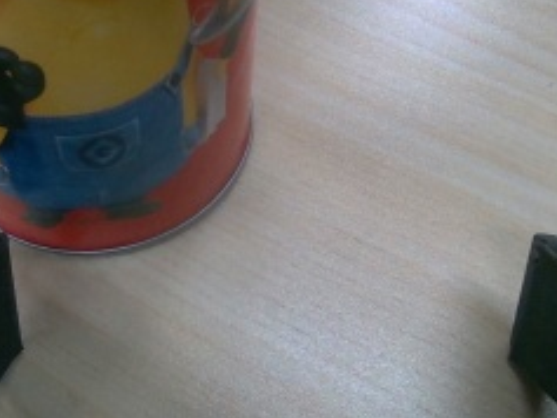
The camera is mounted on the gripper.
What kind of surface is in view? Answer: It is a light-coloured surface with a wood grain, like a tabletop.
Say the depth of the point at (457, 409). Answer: Estimated at 9.6 cm.
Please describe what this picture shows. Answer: A red tin printed with a yellow cartoon character in blue overalls stands on a pale wood-grain surface, with dark gripper fingers at the left and right edges.
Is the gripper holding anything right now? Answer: No, its fingers are open with nothing between them but the bare surface.
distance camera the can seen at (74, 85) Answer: That's 5.9 cm.
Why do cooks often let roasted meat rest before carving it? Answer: Resting helps the meat keep more of its juices when it is cut.
